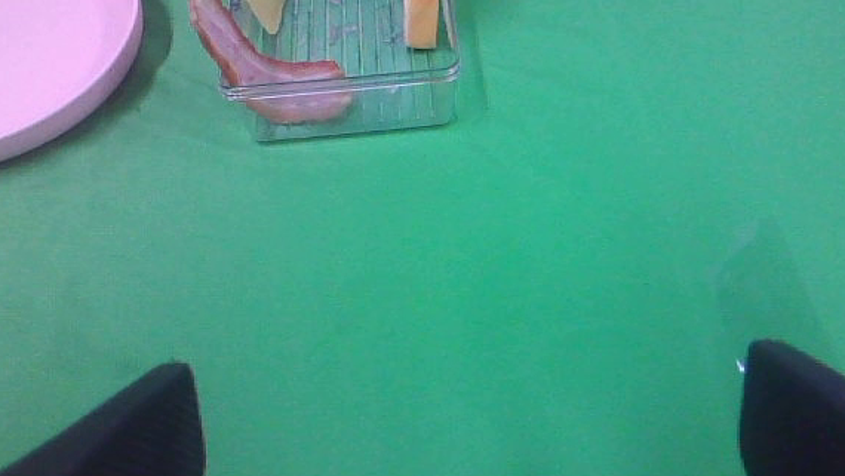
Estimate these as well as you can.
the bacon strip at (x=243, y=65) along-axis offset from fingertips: 32.1 cm.
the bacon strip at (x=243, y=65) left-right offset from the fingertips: 11.4 cm left.
